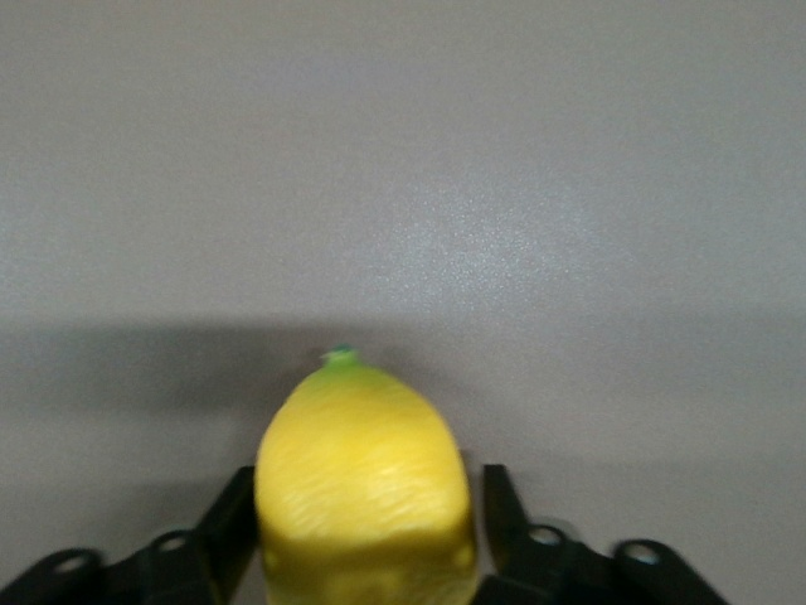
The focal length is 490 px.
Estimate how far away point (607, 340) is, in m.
0.170
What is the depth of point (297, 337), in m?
0.164
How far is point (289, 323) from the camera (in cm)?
16.4
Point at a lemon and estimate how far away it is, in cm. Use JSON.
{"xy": [362, 492], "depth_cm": 11.6}
